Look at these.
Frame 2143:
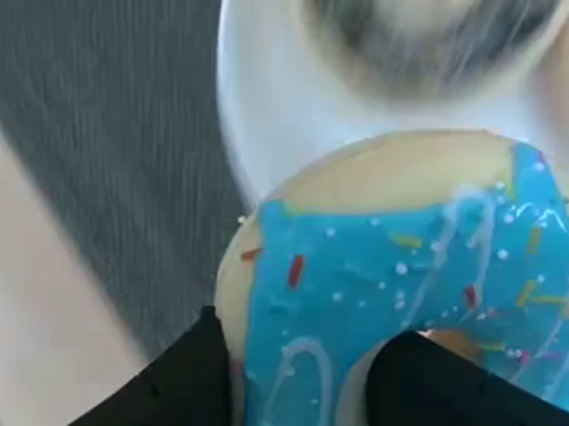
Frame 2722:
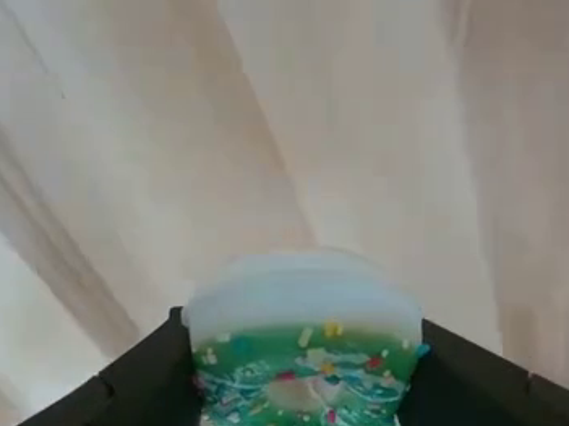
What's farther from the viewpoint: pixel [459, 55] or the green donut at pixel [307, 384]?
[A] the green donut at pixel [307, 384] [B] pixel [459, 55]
[B]

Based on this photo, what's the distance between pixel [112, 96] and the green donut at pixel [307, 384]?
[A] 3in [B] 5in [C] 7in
[A]

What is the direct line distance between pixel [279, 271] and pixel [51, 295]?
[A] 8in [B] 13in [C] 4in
[C]

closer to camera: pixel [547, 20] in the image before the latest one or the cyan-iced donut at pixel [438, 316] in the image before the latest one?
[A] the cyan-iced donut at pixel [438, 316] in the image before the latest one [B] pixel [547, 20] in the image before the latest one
[A]

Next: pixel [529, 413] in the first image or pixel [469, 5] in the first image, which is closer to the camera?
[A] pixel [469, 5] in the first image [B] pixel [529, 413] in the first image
[B]

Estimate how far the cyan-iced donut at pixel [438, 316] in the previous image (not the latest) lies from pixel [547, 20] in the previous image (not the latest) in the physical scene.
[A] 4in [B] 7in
[A]

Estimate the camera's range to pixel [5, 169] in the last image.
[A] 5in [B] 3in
[A]

